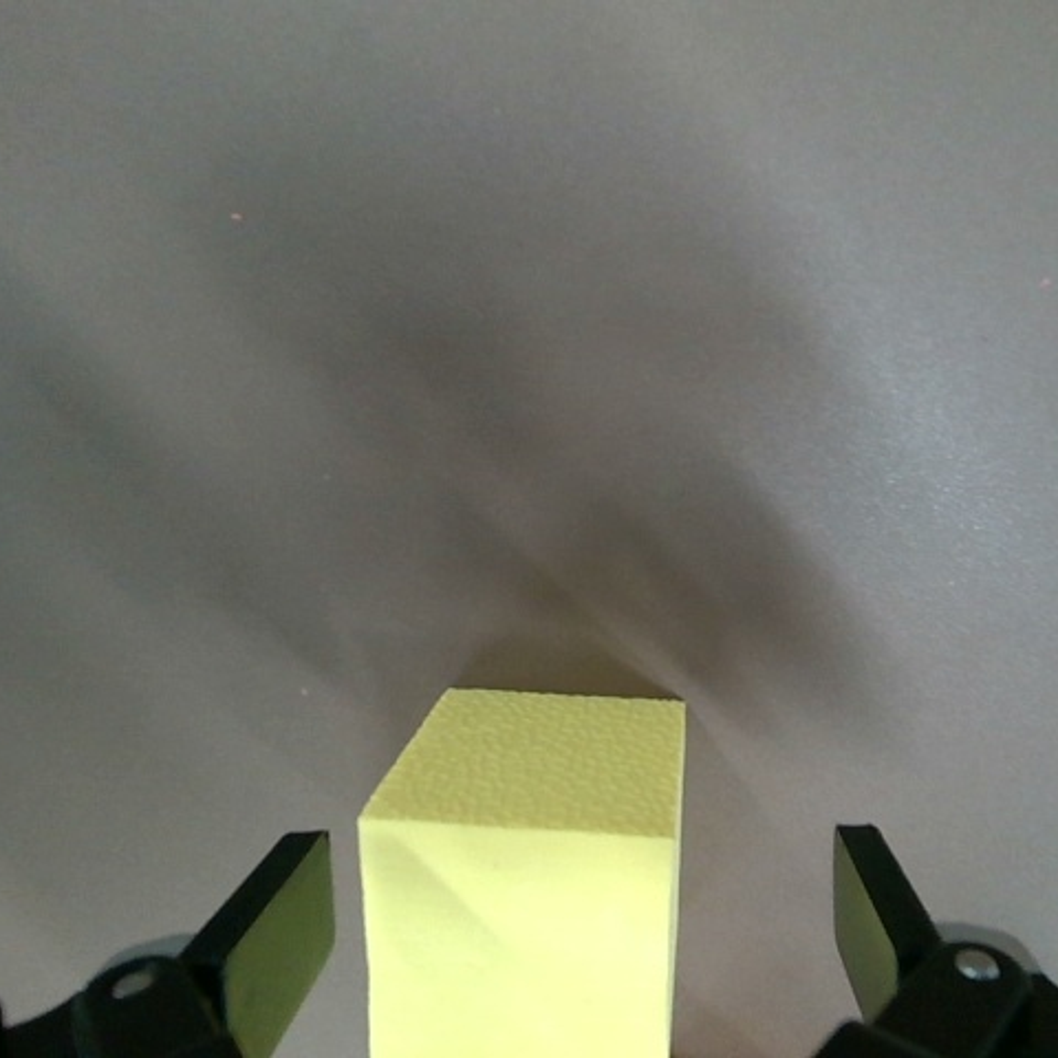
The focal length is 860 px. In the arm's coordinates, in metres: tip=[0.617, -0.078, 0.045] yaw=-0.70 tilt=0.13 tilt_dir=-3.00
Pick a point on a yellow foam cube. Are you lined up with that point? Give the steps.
Yellow foam cube: at (530, 871)
Going straight down, the gripper lands at: (584, 842)
Offset right in the picture ≈ -0.009 m
Offset up in the picture ≈ -0.001 m
Picture right, in the arm's axes = (cos(yaw), sin(yaw)) = (cos(-0.70), sin(-0.70)) = (0.765, -0.644)
Picture up, in the arm's axes = (-sin(yaw), cos(yaw)) = (0.644, 0.765)
Move = offset right × picture right + offset up × picture up = -0.009 × (0.765, -0.644) + (-0.001) × (0.644, 0.765) = (-0.008, 0.005) m
New position = tip + move = (0.617, -0.078) + (-0.008, 0.005) = (0.609, -0.073) m
Distance to move = √((-0.008)² + 0.005²) = 0.009 m
Lined up (within 0.02 m)? 0.009 < 0.02, so yes
